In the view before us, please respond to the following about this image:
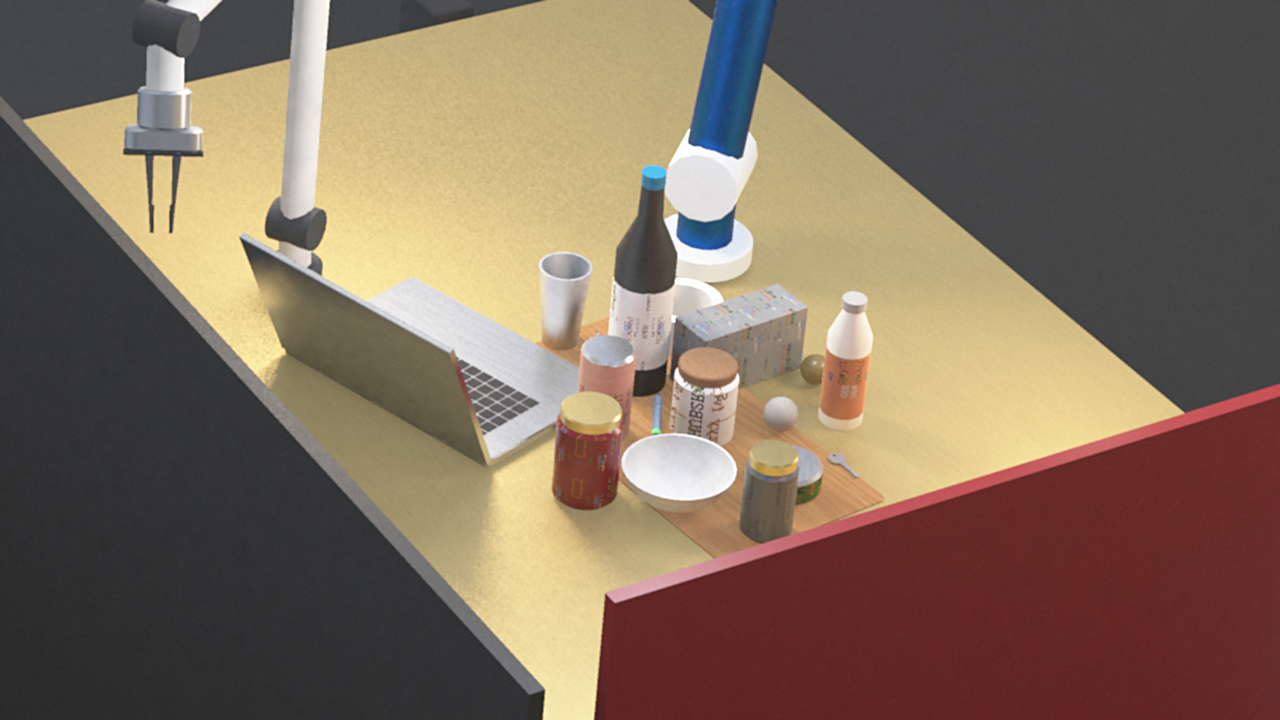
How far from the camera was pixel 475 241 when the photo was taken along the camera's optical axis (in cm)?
548.0

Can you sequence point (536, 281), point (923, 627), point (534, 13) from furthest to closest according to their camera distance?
point (534, 13), point (536, 281), point (923, 627)

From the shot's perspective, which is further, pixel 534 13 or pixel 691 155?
pixel 534 13

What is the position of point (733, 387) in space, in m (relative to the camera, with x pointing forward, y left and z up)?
(5.085, -0.112, -0.033)

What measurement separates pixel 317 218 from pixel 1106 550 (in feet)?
3.67

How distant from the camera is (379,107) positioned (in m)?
5.75

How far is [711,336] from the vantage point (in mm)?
5164

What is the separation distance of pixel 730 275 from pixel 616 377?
0.43 meters

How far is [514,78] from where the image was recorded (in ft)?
19.17

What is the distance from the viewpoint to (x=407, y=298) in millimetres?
5330

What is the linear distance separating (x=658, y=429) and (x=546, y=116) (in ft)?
2.52

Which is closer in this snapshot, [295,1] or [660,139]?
[295,1]

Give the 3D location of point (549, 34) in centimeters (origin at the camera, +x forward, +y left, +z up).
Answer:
(595.3, 12.7, 45.8)

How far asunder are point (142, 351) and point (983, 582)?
1086 mm

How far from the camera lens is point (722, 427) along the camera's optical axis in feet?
16.75

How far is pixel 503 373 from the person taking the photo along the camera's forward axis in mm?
5205

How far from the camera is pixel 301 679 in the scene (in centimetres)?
493.4

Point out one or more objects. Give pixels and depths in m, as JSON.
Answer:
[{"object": "ball", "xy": [780, 414], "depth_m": 5.138}]
